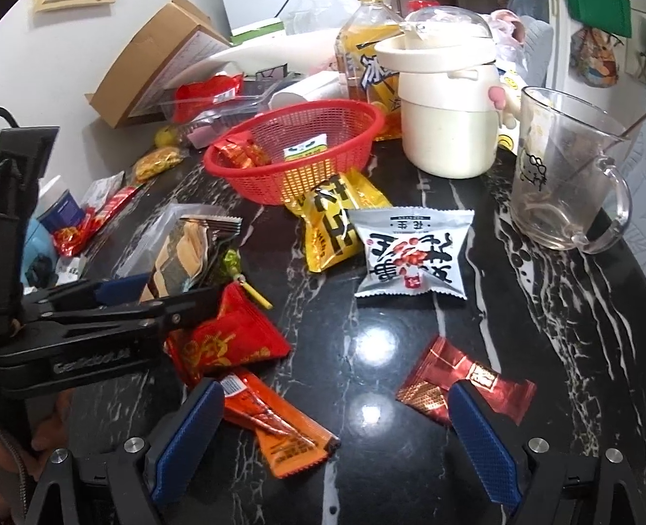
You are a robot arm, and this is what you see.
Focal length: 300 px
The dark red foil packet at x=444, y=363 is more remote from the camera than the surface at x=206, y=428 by 5 cm.
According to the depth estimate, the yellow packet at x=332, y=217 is 21 cm from the camera.
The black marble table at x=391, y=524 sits 10 cm from the camera.
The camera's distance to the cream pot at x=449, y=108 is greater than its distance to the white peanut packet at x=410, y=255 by 4 cm.
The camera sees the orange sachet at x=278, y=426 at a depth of 13 cm.
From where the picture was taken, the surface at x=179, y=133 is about 47 cm away.
